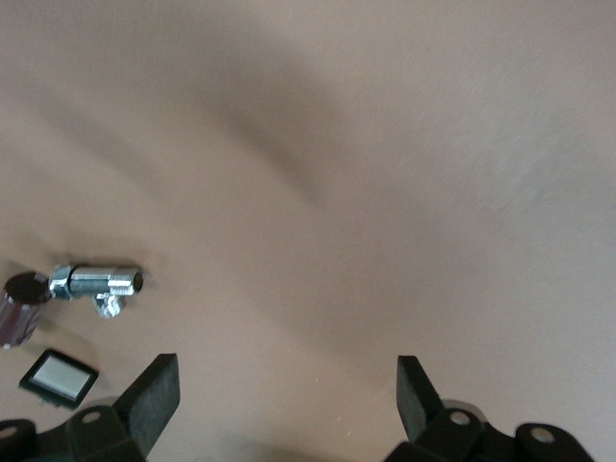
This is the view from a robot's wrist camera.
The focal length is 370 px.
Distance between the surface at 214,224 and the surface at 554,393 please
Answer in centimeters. 30.3 cm.
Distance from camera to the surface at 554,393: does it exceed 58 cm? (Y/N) N.
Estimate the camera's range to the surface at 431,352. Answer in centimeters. 28.9 cm.
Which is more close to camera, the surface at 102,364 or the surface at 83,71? The surface at 83,71.
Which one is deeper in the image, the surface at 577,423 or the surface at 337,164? The surface at 577,423.
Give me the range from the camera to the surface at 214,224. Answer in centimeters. 24.1 cm.
